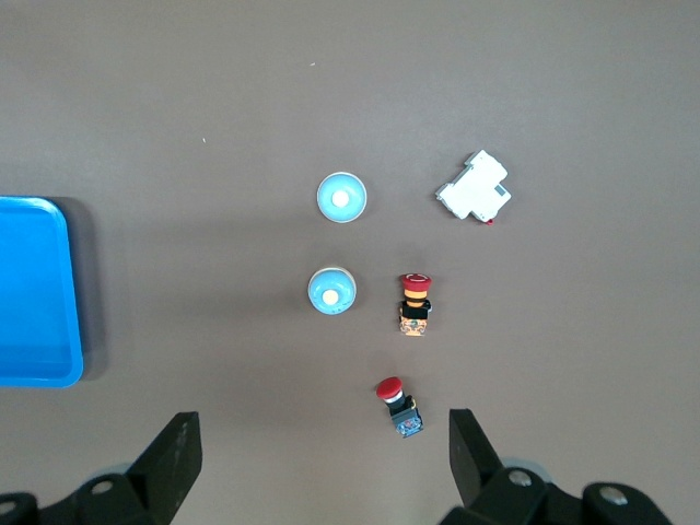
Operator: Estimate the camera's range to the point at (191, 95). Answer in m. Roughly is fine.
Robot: The camera sees the point at (191, 95) at a depth of 0.53 m.
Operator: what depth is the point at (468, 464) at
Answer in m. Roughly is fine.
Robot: Relative to the camera, the point at (468, 464) sits at a depth of 0.12 m.
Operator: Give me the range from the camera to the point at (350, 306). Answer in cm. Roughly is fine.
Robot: Seen from the camera, the point at (350, 306) lies at a depth of 58 cm.
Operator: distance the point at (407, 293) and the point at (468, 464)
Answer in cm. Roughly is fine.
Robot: The estimated distance from the point at (468, 464) to the point at (407, 293) is 42 cm.
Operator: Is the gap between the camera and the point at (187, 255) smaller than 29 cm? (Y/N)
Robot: N
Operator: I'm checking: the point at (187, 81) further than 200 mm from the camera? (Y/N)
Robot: Y
